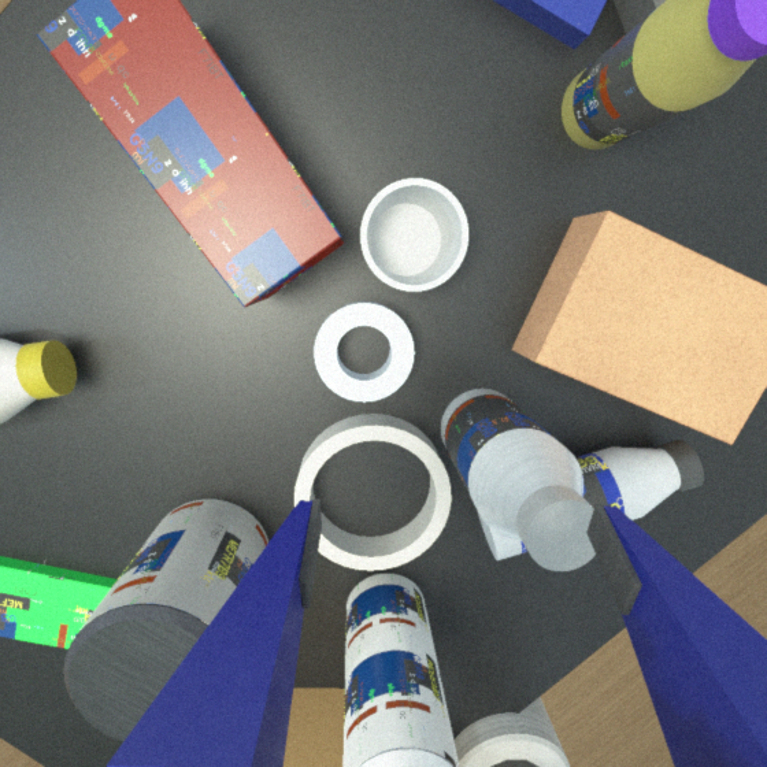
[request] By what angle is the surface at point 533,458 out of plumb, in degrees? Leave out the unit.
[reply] 25
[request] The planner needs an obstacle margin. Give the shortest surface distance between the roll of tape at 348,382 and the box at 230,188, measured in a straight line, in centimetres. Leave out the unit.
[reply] 2.8
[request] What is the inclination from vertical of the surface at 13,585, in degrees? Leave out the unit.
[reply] 90
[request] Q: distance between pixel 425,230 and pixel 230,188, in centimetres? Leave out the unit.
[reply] 11.4
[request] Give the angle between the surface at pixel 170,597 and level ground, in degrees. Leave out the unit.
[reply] 90
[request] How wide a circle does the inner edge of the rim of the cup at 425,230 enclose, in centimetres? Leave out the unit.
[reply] 4.7
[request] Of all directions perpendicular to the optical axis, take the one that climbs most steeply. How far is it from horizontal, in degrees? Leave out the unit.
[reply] 14
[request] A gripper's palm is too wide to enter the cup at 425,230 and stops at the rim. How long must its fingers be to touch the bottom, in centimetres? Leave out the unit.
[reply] 4.1
